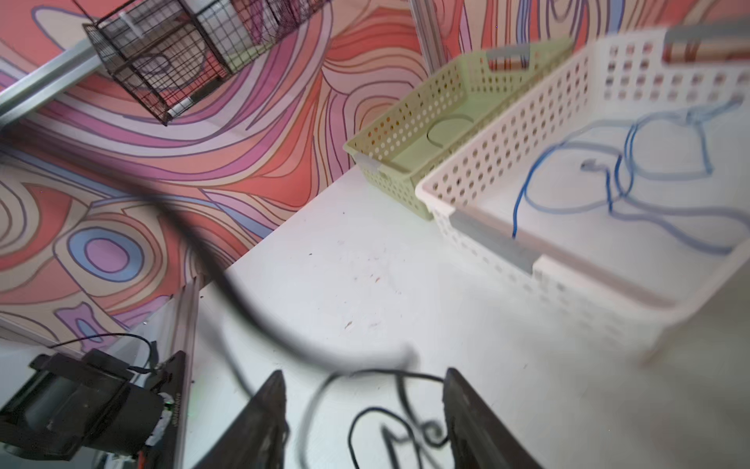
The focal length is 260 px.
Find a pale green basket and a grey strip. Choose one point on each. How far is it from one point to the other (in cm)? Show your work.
Pale green basket: pixel (433, 121), depth ~ 52.8 cm
Grey strip: pixel (522, 256), depth ~ 17.8 cm
Difference in the image plane ~ 22.9 cm
Depth difference = 52.8 - 17.8 = 35.0 cm
Straight-line distance = sqrt(difference in the image plane**2 + depth difference**2) = sqrt(22.9**2 + 35.0**2) = 41.8 cm
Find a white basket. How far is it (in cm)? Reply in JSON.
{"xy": [618, 279], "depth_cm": 21.3}
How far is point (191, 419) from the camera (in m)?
0.332
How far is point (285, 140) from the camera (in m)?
0.578
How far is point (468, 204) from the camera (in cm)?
32.6
